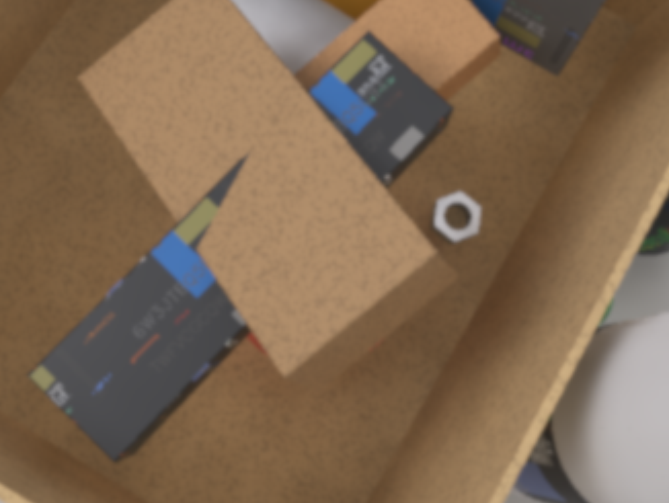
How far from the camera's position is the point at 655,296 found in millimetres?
628

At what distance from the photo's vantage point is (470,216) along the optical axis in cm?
60.6

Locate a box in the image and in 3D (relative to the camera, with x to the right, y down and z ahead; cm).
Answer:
[290,196], at (-1.7, -2.2, 40.5)

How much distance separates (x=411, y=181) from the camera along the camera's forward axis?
24.26 inches

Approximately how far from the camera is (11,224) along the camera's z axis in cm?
58.5

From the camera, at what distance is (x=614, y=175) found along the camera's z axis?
0.480 metres

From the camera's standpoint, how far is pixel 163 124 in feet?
1.415
